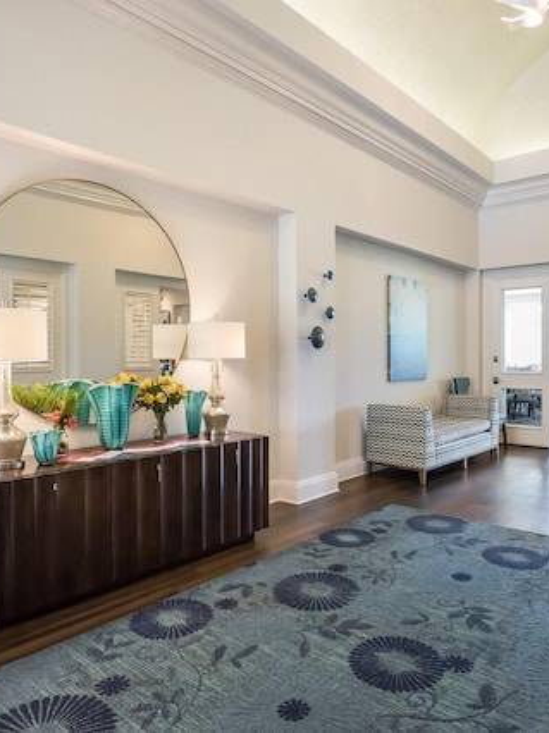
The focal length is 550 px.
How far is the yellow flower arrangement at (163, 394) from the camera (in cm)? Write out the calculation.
Edges: (136, 394), (185, 394)
Physical size ≈ 31.5 cm
Apparent size = 185 - 136 = 49 px
Depth = focal length · physical size / apparent size = 550 · 31.5 / 49 = 353.6 cm
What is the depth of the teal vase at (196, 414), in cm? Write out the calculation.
Edges: (197, 390), (188, 437)
Physical size ≈ 33.0 cm
Apparent size = √((197 - 188)² + (437 - 390)²) = 48 px
Depth = focal length · physical size / apparent size = 550 · 33.0 / 48 = 378.1 cm
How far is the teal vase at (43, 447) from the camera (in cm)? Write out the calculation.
Edges: (45, 429), (45, 466)
Physical size ≈ 19.0 cm
Apparent size = 466 - 429 = 37 px
Depth = focal length · physical size / apparent size = 550 · 19.0 / 37 = 282.4 cm
